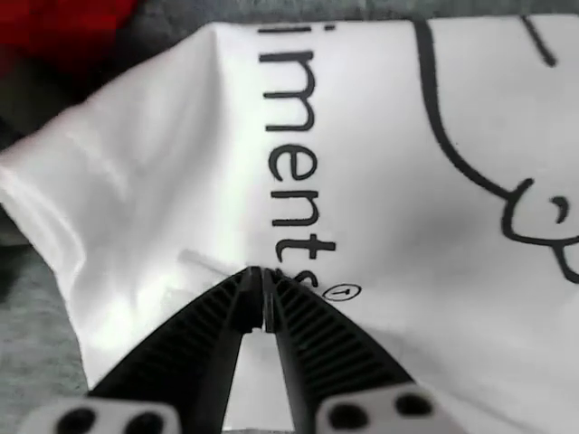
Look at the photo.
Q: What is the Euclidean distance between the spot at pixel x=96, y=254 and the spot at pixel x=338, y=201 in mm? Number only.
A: 87
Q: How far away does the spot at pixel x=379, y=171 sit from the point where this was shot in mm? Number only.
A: 140
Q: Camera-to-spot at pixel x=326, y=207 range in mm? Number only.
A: 146
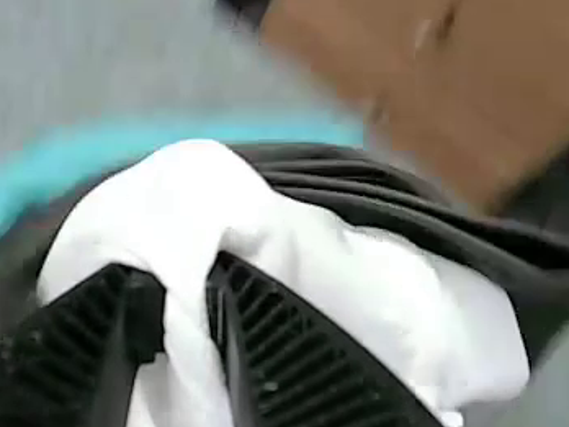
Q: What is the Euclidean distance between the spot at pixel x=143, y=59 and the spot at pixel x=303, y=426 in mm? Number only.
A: 434
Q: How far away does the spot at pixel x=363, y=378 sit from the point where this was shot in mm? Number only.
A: 98
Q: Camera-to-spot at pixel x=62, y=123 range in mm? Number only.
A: 449
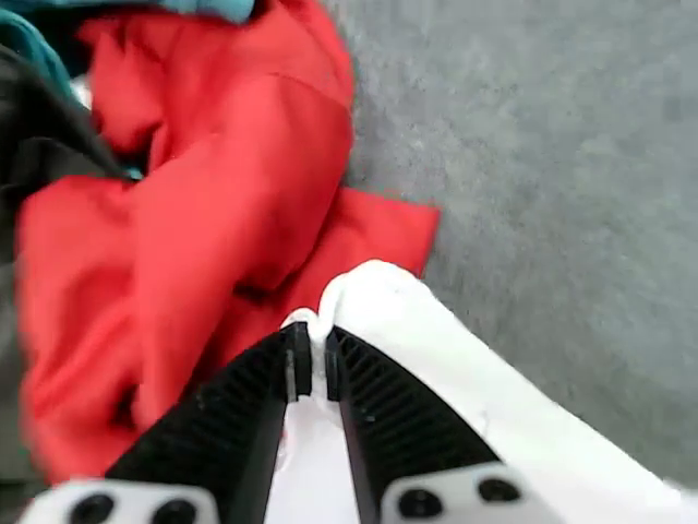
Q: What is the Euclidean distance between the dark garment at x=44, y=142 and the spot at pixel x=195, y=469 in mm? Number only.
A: 154
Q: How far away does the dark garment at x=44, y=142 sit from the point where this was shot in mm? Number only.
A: 184
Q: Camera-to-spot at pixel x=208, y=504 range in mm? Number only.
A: 70
